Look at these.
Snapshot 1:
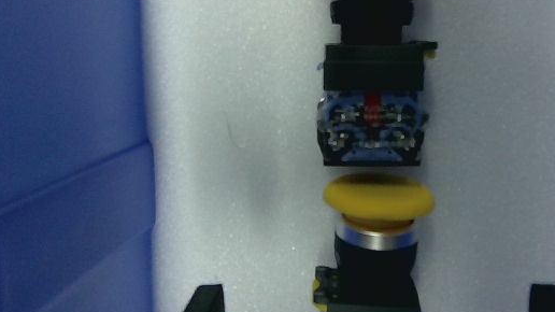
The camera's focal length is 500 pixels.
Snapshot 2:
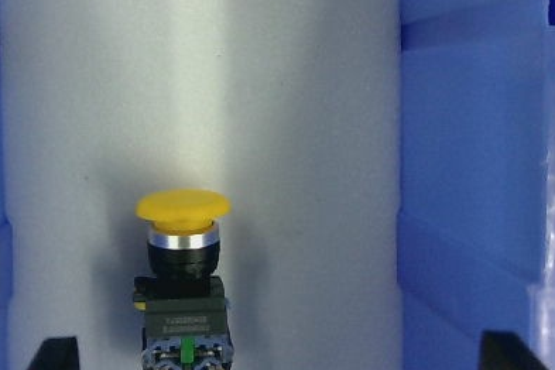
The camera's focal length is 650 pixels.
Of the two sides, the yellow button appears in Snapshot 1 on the right.
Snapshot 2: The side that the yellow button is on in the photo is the left.
